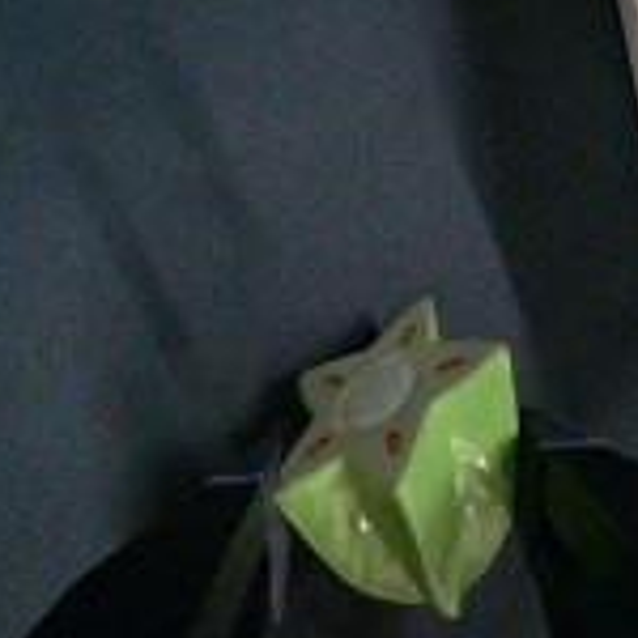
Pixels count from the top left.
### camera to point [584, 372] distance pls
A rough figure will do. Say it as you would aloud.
Nineteen centimetres

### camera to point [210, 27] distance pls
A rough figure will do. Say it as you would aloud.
Seventeen centimetres

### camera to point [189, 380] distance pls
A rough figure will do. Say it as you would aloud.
Eighteen centimetres

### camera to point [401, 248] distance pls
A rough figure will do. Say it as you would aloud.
Eighteen centimetres

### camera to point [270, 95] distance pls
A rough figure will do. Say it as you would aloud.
Eighteen centimetres

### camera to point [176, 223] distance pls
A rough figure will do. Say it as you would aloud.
Eighteen centimetres

